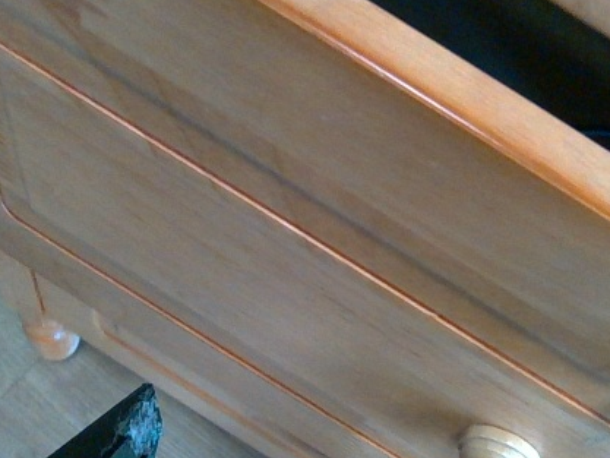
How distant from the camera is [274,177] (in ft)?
0.336

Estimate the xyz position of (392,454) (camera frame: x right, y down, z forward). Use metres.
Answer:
(0.026, 0.066, 0.165)

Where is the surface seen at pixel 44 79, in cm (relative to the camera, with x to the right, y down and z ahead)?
(-5.1, -2.9, 12.1)

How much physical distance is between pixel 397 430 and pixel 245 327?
1.88 inches

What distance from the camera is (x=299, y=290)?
0.399ft

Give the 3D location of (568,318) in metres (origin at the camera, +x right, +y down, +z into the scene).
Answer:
(0.041, 0.014, 0.087)

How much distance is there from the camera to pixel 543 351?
0.314 feet

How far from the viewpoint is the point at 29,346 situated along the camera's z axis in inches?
17.52

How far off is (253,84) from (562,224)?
48mm

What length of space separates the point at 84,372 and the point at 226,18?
41.6cm

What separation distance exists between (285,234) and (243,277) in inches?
0.91

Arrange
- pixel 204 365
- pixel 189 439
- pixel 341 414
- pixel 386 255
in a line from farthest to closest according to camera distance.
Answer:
1. pixel 189 439
2. pixel 204 365
3. pixel 341 414
4. pixel 386 255

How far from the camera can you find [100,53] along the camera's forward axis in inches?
4.12

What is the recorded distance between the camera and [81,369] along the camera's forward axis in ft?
1.455

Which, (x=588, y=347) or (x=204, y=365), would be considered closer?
(x=588, y=347)

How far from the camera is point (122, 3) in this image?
0.301 ft

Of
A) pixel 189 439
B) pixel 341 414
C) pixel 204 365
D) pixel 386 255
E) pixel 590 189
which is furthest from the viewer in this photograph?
pixel 189 439

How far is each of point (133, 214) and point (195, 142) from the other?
38 millimetres

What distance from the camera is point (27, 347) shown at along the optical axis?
0.444 m

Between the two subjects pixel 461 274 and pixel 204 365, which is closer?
pixel 461 274

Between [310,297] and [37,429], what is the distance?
1.221 ft

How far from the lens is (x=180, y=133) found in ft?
0.354

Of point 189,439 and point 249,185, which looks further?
point 189,439
